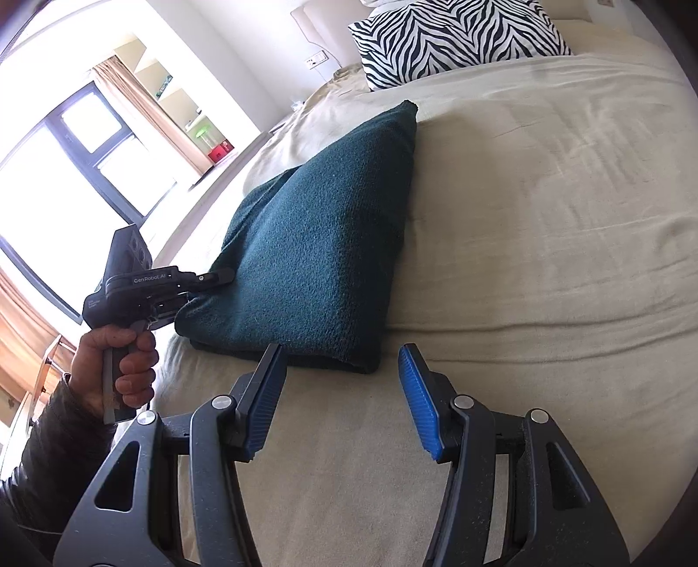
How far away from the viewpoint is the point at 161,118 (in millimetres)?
1686

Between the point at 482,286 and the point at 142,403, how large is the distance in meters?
0.323

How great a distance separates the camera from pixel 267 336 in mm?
170

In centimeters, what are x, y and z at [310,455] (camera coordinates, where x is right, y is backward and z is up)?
(-1.7, -13.2, -9.8)

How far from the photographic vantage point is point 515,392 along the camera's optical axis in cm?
9.8

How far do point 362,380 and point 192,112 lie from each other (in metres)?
2.675

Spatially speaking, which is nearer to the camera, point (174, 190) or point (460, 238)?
point (460, 238)

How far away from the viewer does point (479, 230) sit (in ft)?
0.536

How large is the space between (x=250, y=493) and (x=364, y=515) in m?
0.082

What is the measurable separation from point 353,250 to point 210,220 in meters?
0.477

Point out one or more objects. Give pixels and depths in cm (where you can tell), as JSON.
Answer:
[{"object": "window", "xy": [52, 183]}, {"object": "beige bedspread", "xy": [545, 261], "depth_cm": 12.4}, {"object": "zebra-striped pillow", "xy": [453, 34]}]

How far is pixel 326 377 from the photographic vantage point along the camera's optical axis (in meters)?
0.160

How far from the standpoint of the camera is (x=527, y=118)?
0.207m

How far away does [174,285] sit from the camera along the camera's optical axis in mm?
232

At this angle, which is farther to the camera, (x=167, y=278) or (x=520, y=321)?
(x=167, y=278)

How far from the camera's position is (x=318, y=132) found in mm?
523

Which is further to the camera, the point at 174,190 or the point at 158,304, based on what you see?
the point at 174,190

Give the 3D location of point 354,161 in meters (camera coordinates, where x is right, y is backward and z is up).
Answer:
(0.011, -0.198, 0.094)
